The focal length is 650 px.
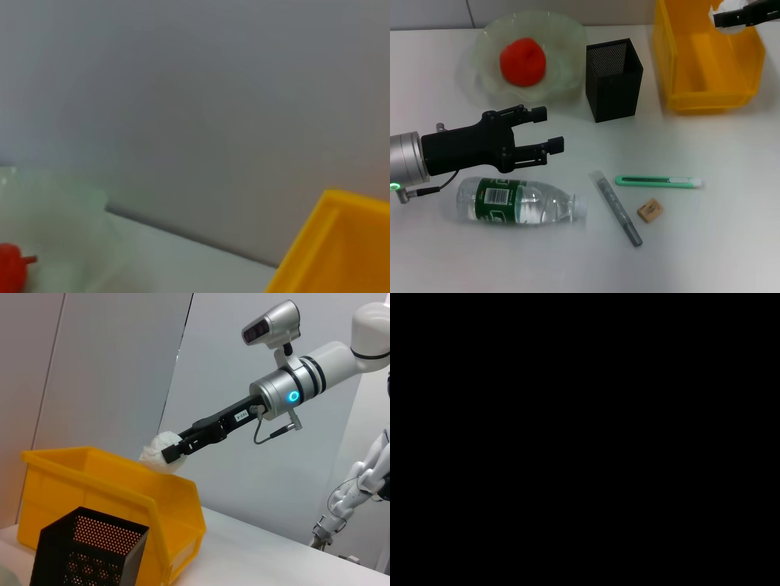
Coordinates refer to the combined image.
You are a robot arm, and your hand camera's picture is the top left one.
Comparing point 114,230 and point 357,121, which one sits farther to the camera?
point 114,230

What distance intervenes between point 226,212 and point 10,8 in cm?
20.2

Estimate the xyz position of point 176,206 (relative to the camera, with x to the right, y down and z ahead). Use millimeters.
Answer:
(-14, 45, 487)

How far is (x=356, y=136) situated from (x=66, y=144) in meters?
0.242

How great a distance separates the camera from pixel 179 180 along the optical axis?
467 millimetres

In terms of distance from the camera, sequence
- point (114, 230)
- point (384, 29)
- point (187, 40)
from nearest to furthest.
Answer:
point (384, 29) < point (187, 40) < point (114, 230)

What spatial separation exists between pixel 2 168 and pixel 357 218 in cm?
29.0

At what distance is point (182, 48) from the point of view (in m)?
0.392

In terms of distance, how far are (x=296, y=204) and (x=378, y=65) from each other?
0.122 meters

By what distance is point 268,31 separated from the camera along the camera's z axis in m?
0.352

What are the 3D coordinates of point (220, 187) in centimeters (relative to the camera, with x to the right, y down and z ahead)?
(1.7, 2.8, 44.7)

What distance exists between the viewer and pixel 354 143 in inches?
14.36

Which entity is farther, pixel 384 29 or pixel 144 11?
pixel 144 11

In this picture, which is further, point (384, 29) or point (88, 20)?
point (88, 20)

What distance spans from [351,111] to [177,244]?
18.8cm

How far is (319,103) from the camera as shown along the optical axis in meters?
0.362

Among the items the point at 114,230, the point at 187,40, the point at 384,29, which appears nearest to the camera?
the point at 384,29

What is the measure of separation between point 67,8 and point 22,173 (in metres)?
0.140

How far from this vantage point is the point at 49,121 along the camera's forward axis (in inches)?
19.95

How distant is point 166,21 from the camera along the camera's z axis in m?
0.386

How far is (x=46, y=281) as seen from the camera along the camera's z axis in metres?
0.466

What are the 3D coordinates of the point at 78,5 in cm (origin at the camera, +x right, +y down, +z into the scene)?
(-7.2, -8.8, 41.5)

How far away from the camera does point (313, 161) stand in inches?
15.29
